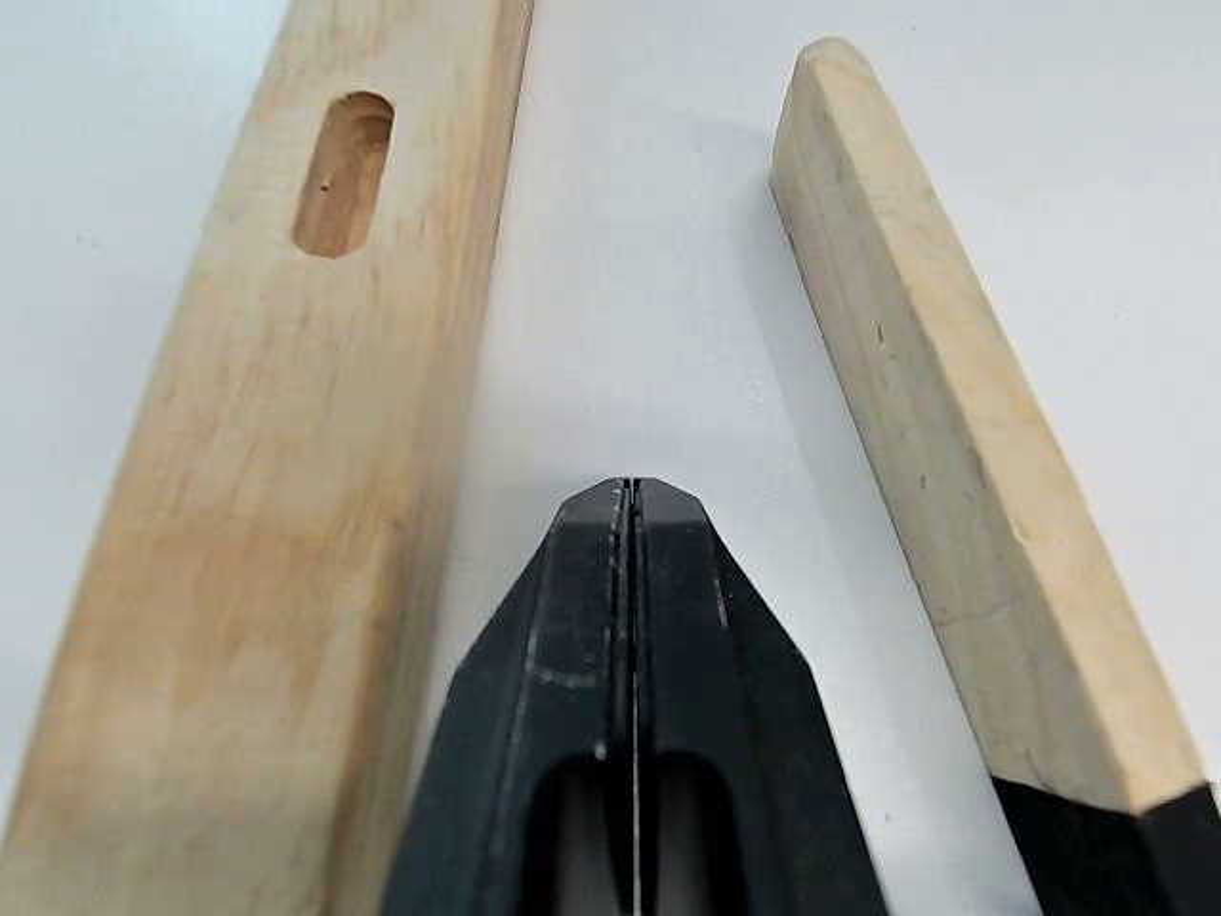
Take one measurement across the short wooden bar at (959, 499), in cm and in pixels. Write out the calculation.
Real span ≈ 2.7 cm
Edges: (895, 525), (1064, 459)
Apparent span = √((1064 − 895)² + (525 − 459)²) = 181 px
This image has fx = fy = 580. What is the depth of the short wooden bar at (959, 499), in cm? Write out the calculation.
Depth = focal length × real span ÷ apparent span = 580 × 2.7 ÷ 181 = 8.7 cm
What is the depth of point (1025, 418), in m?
0.08
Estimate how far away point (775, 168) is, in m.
0.13
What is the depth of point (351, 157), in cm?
9.7
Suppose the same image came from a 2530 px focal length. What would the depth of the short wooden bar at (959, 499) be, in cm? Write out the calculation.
Depth = focal length × real span ÷ apparent span = 2530 × 2.7 ÷ 181 = 37.7 cm
